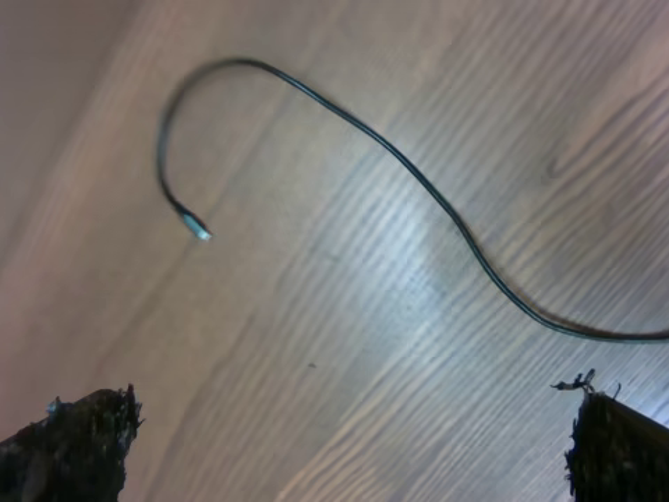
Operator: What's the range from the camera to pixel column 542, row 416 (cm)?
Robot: Approximately 33.8 cm.
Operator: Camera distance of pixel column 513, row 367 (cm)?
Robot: Approximately 34.2 cm.
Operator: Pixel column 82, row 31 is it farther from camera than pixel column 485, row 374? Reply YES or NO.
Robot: YES.
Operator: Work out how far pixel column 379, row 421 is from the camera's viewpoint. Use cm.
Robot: Approximately 37.8 cm.
